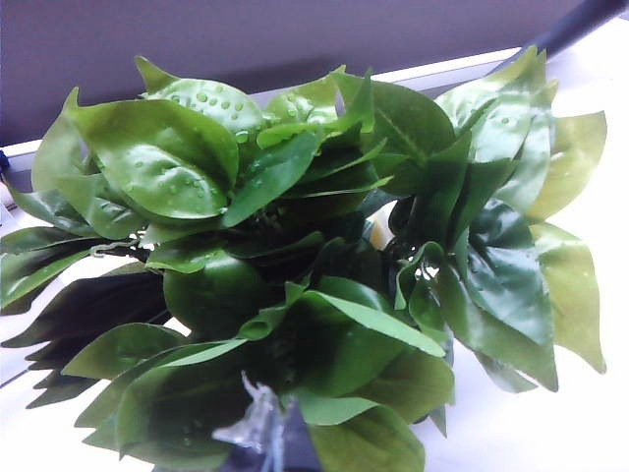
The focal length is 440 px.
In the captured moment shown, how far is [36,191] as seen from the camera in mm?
233

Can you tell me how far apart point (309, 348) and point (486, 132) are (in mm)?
115

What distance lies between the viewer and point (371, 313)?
5.83 inches

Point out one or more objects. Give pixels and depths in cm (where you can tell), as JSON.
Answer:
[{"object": "spout", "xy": [580, 24]}, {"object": "wet leaves", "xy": [296, 247], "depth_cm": 18.4}]

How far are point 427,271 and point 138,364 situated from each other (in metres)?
0.12

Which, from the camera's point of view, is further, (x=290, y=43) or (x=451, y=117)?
(x=290, y=43)

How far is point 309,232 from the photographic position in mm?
193

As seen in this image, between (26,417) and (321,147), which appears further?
(26,417)

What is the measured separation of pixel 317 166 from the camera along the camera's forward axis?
177 millimetres

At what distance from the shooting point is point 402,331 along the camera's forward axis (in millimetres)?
140

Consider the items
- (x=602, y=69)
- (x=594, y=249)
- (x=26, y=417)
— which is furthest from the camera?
(x=602, y=69)

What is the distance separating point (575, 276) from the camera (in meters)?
0.19

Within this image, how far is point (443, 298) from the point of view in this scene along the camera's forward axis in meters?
0.19

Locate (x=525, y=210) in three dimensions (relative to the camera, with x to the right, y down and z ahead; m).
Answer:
(0.085, -0.011, 0.188)

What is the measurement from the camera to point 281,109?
214 millimetres

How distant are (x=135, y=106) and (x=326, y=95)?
9.0 centimetres

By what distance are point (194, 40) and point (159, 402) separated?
0.49 m

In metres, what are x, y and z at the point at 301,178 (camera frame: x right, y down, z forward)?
(-0.009, -0.023, 0.175)
